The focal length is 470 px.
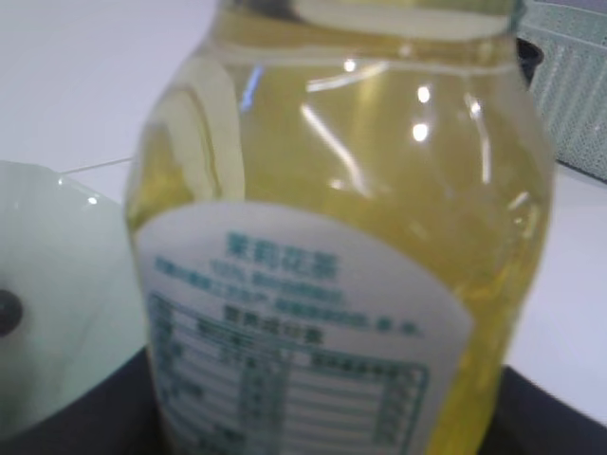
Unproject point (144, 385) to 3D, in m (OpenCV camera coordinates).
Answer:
(-0.027, 0.030, 0.081)

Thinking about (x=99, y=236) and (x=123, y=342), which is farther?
(x=99, y=236)

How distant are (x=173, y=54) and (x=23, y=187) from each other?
14.32 inches

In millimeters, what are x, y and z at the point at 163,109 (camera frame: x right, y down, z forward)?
(-111, -82, 372)

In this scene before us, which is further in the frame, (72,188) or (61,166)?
(61,166)

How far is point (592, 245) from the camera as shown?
0.286 m

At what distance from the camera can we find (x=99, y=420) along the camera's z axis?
0.070 meters

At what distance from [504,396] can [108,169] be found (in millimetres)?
277

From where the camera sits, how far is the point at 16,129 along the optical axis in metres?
0.328

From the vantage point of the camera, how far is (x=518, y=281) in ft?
0.829

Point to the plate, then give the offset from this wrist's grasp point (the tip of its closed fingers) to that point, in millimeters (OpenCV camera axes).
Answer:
(57, 314), offset (-91, 5, 50)

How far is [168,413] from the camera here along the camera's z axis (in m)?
0.073

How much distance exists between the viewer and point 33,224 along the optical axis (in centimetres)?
18.2

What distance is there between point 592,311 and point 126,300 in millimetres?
219

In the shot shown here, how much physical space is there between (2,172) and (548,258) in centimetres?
27.7

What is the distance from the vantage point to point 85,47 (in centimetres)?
49.1

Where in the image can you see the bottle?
[341, 238]

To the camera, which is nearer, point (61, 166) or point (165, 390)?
point (165, 390)

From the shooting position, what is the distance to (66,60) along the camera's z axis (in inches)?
17.95
